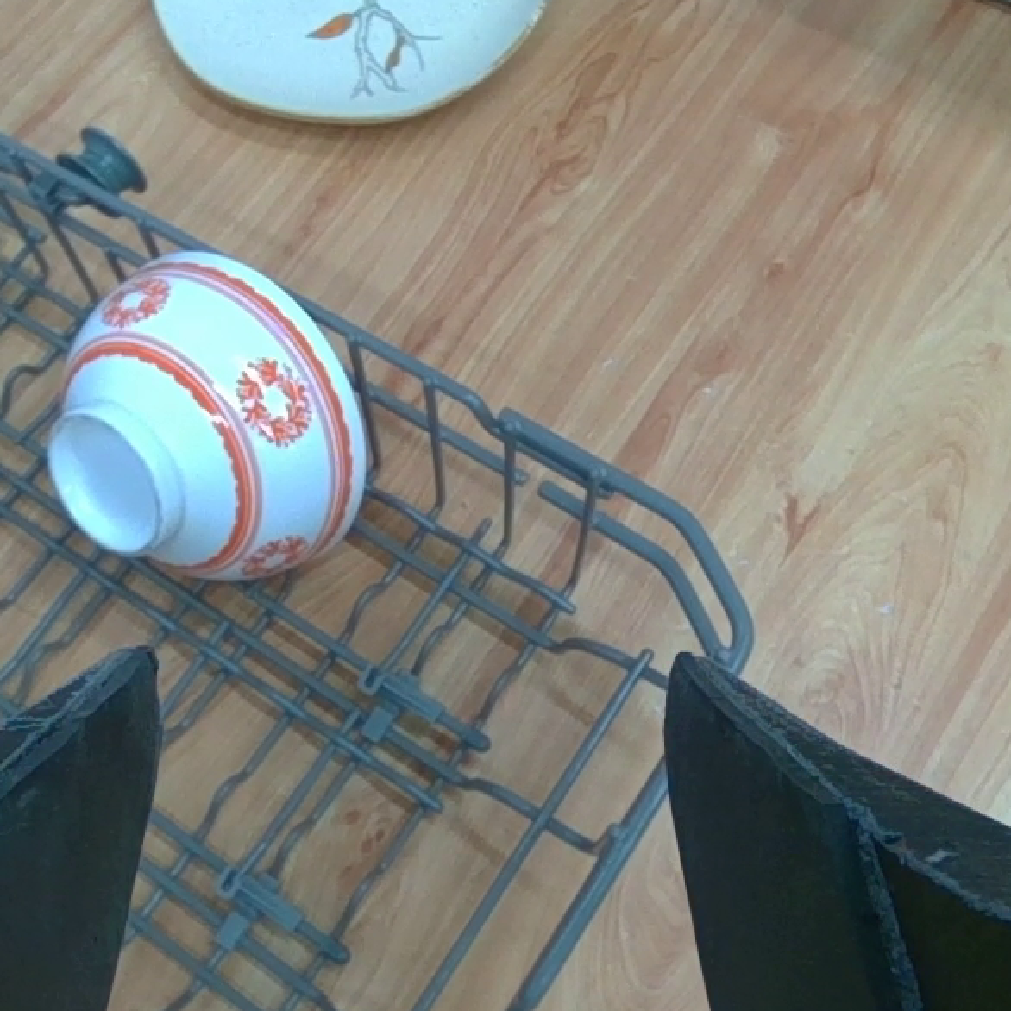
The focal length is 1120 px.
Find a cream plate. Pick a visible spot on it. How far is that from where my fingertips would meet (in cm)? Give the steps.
Where the fingertips would meet: at (410, 690), depth: about 14.9 cm
Cream plate: at (342, 16), depth: about 51.6 cm
Ahead = object depth - fingertip depth = 51.6 - 14.9 = 36.7 cm
Right of the fingertips: about -3.3 cm
Down from the fingertips: about -26.4 cm
Distance = sqrt(ahead^2 + right^2 + down^2) = sqrt(36.7^2 + (-3.3)^2 + (-26.4)^2) = 45.3 cm
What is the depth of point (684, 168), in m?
0.482
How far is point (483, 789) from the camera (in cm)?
38.0
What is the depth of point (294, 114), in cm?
48.3
